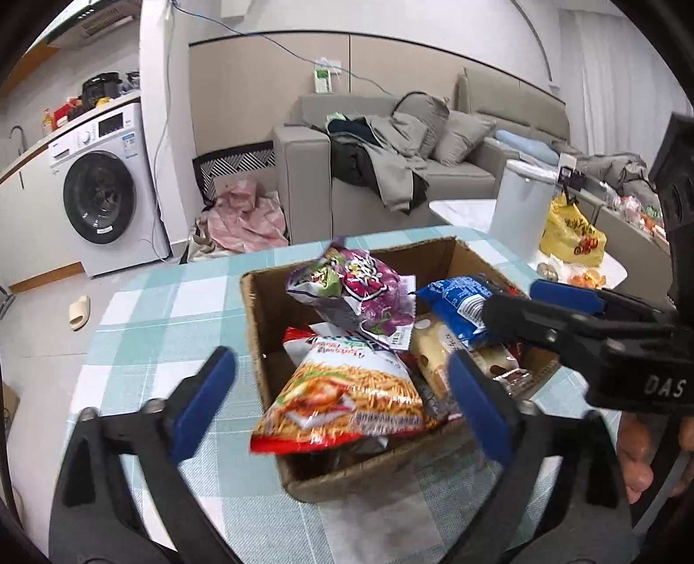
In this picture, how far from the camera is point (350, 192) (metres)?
1.209 m
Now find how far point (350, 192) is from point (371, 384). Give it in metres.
1.180 m
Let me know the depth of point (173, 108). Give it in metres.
1.063 m
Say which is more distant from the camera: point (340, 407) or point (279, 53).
point (279, 53)
